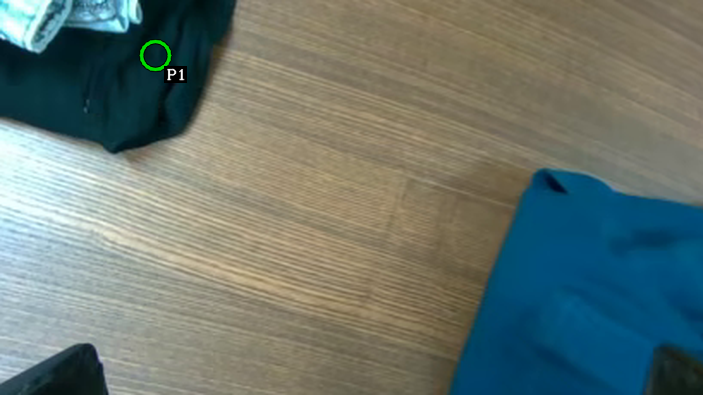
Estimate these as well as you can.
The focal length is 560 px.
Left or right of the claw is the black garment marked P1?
left
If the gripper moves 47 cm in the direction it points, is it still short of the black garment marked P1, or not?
nope
